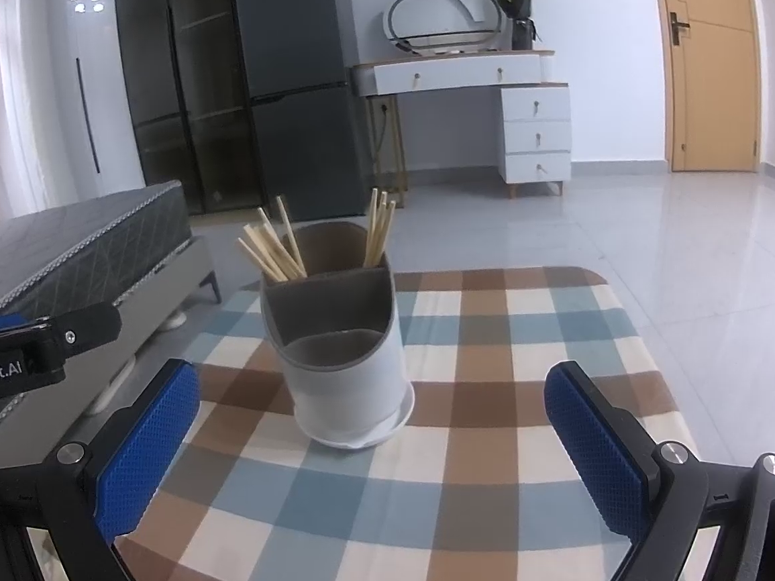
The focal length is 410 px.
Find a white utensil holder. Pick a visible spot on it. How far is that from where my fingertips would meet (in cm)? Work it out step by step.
Where the fingertips would meet: at (377, 357), depth ≈ 12.9 cm
White utensil holder: at (347, 369), depth ≈ 29.5 cm
Ahead = object depth - fingertip depth = 29.5 - 12.9 = 16.6 cm
Right of the fingertips ≈ -2.1 cm
Down from the fingertips ≈ 5.6 cm
Straight-line distance = √(ahead² + right² + down²) = √(16.6² + (-2.1)² + 5.6²) = 17.6 cm
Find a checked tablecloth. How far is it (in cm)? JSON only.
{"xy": [498, 369], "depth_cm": 41.2}
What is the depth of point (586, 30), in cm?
193.1
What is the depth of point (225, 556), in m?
0.24
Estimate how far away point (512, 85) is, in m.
1.72
